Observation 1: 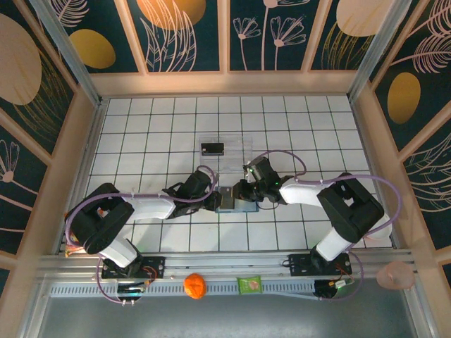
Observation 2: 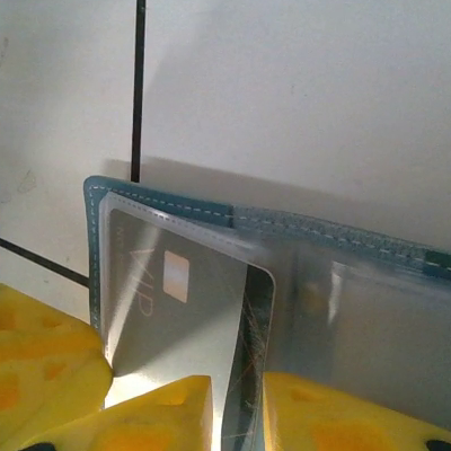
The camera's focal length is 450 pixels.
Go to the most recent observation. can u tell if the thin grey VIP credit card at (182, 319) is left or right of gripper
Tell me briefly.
Going by the photo, left.
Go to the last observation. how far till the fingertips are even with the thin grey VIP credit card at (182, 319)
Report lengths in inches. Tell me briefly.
1.0 inches from the fingertips.
